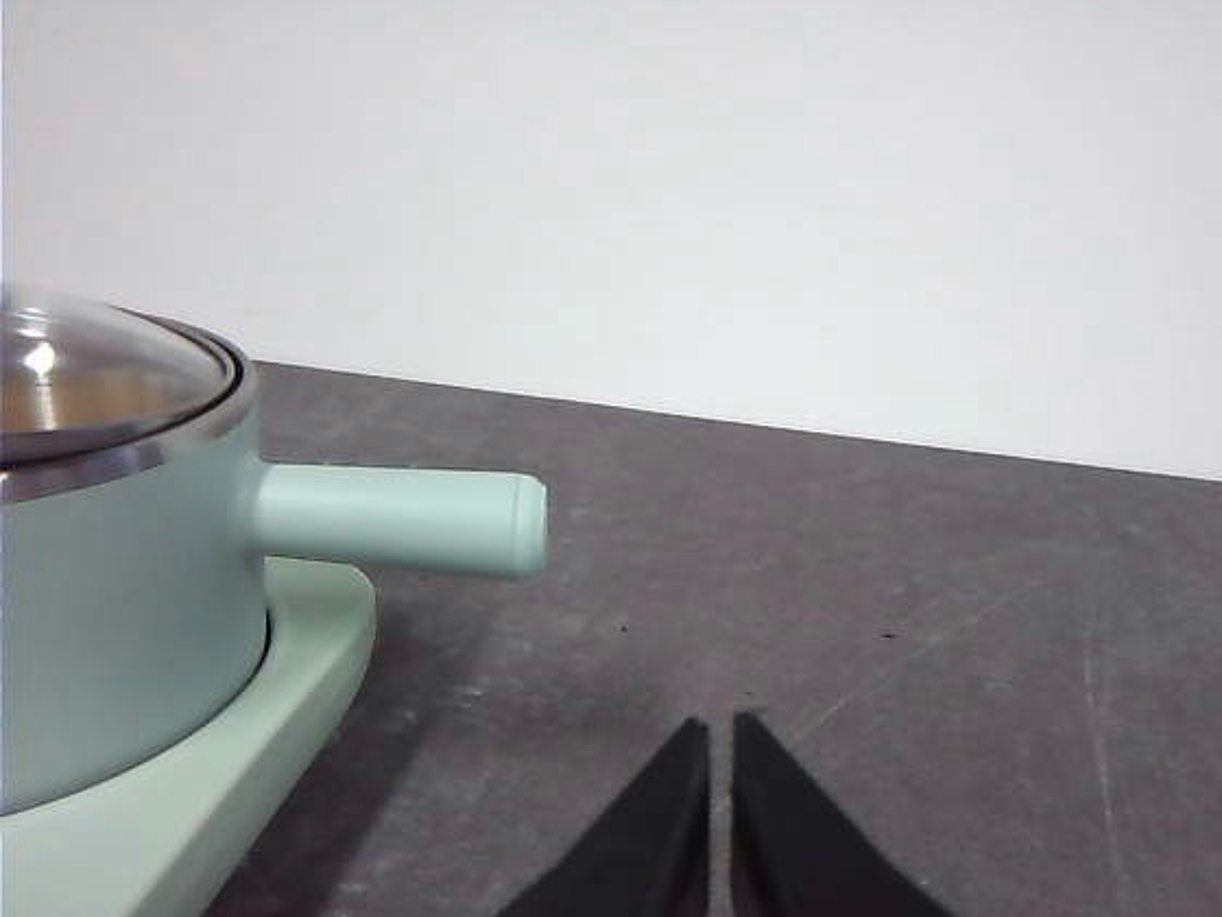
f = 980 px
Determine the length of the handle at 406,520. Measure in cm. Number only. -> 7.9
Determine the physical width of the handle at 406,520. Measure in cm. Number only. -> 2.7
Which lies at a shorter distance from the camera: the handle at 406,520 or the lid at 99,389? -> handle
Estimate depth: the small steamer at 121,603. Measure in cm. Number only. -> 23.7
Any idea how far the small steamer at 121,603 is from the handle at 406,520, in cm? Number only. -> 7.0
